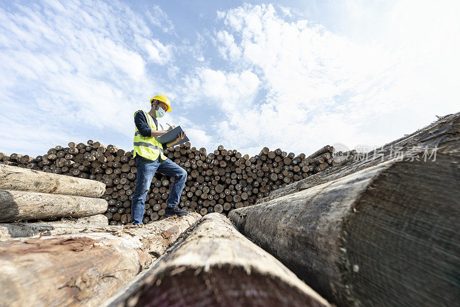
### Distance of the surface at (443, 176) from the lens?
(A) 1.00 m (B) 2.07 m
(A) 1.00 m

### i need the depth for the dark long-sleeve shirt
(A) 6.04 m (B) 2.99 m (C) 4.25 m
(B) 2.99 m

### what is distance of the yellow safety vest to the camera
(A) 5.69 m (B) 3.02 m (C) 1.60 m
(B) 3.02 m

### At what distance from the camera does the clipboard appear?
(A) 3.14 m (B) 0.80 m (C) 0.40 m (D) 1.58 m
(A) 3.14 m

